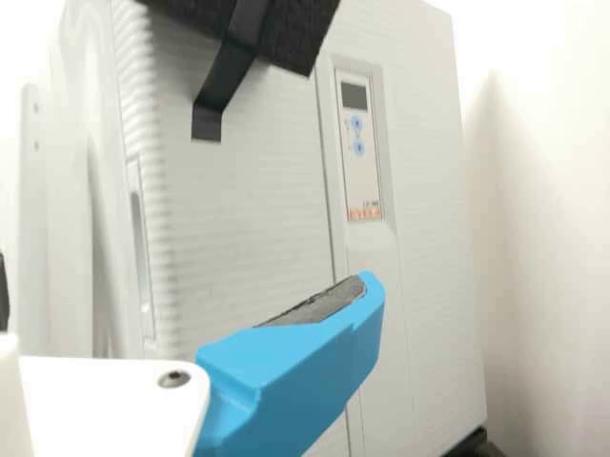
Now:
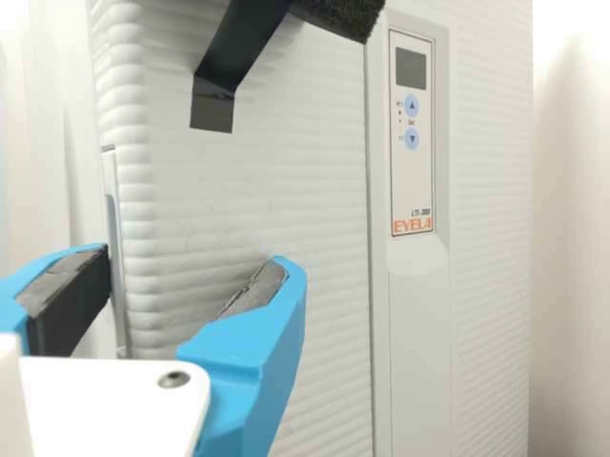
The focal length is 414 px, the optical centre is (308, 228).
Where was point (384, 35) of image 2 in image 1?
[331, 73]
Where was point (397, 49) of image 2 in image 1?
[342, 82]
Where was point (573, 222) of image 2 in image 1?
[509, 215]
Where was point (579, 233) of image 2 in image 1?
[514, 224]
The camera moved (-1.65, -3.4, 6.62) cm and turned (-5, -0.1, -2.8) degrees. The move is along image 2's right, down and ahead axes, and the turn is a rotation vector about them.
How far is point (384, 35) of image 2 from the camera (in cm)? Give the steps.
In image 1: (331, 73)
Lens distortion: small
With the camera's turn undone = (331, 73) rotated by (5, 0.1, 2.8) degrees = (341, 32)
Shift in x = 341 - 384 = -43 px
Pixels from centre = 341 - 308 = 33 px
Depth = (focal length * move right - pixels from centre * move ahead) / shift = (414 * (-1.65) - 33 * 6.62) / (-43) = (-683.1 - 218.46) / (-43) = -901.56 / (-43) = 21.0 cm
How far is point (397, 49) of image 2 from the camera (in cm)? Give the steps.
In image 1: (342, 82)
Lens distortion: small
With the camera's turn undone = (342, 82) rotated by (5, 0.1, 2.8) degrees = (352, 42)
Shift in x = 352 - 397 = -45 px
Pixels from centre = 352 - 308 = 44 px
Depth = (focal length * move right - pixels from centre * move ahead) / shift = (414 * (-1.65) - 44 * 6.62) / (-45) = (-683.1 - 291.28) / (-45) = -974.38 / (-45) = 21.7 cm
